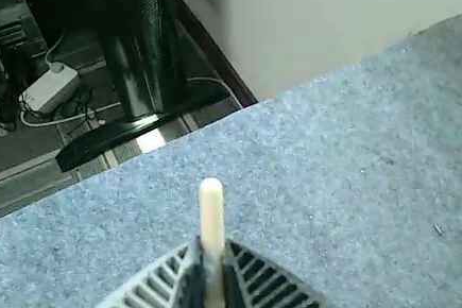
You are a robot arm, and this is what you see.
[INFO] the white power strip - width: 97 mm
[INFO] nearest pick (the white power strip, the black stand): the black stand
[INFO] true length of the white power strip: 169 mm
[INFO] depth reading for the single wooden chopstick: 125 mm
